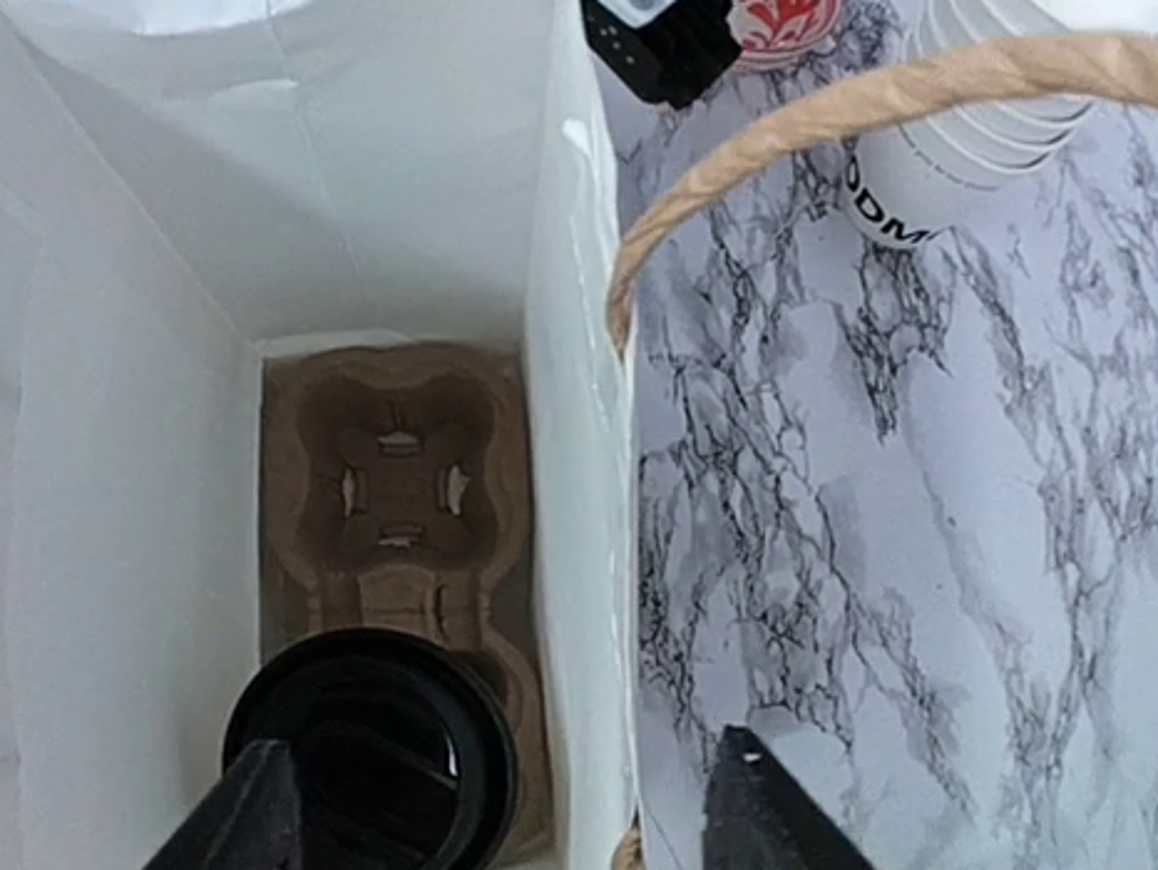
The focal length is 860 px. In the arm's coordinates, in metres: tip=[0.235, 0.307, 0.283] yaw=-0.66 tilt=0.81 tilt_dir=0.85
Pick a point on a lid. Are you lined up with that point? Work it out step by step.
Lid: at (401, 741)
Spot straight below the gripper: (469, 710)
Offset right in the picture ≈ -0.019 m
Offset up in the picture ≈ -0.010 m
Picture right, in the arm's axes = (cos(yaw), sin(yaw)) = (cos(-0.66), sin(-0.66)) = (0.790, -0.613)
Picture up, in the arm's axes = (-sin(yaw), cos(yaw)) = (0.613, 0.790)
Move = offset right * picture right + offset up * picture up = -0.019 * (0.790, -0.613) + (-0.010) * (0.613, 0.790) = (-0.021, 0.004) m
Target = tip + move = (0.235, 0.307) + (-0.021, 0.004) = (0.214, 0.311) m
Distance to move = sqrt((-0.021)^2 + 0.004^2) = 0.021 m
Lined up (within 0.02 m)? 0.021 >= 0.02, so no
